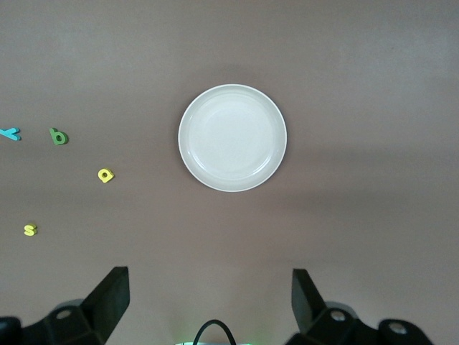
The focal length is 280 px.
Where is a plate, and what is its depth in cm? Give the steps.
Position in the image: (232, 131)
Opposite edges: (178, 138), (286, 138)
Span in pixels = 286 - 178 = 108 px
Real span: about 19.8 cm
Depth = focal length * real span / span in pixels = 280 * 19.8 / 108 = 51.3 cm
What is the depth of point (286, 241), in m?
0.593
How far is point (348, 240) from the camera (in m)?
0.593
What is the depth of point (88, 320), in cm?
11.1
